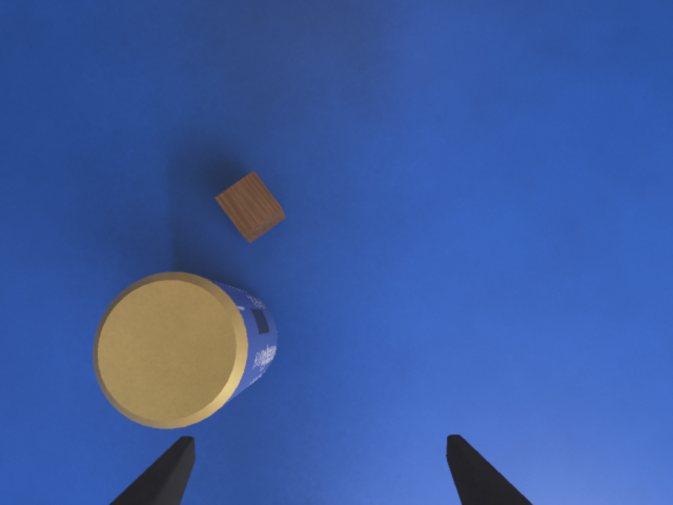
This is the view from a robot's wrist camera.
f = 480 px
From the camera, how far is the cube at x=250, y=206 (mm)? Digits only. 305
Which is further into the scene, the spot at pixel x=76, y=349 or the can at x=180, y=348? spot at pixel x=76, y=349
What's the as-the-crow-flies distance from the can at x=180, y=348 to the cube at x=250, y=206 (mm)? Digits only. 124
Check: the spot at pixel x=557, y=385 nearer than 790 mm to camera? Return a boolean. true
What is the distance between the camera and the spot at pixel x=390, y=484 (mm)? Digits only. 311
